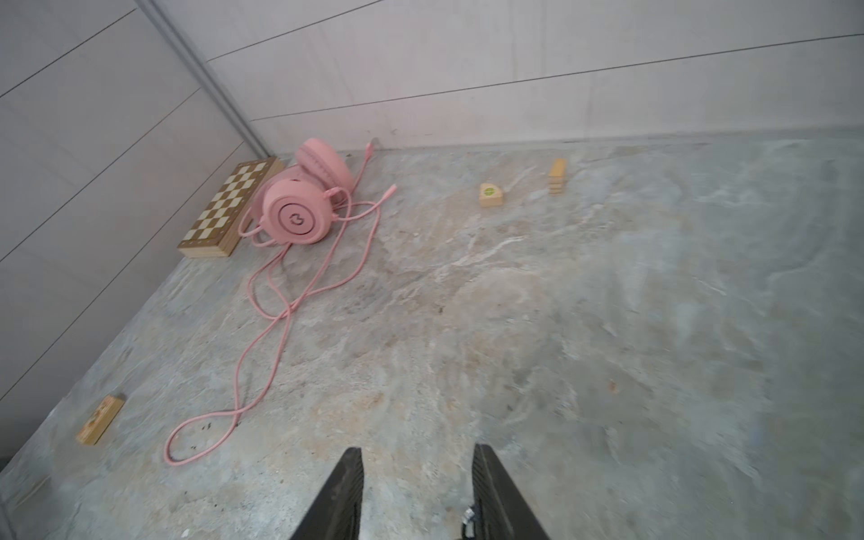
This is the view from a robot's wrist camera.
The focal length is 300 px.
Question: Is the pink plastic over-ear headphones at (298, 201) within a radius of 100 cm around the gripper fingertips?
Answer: Yep

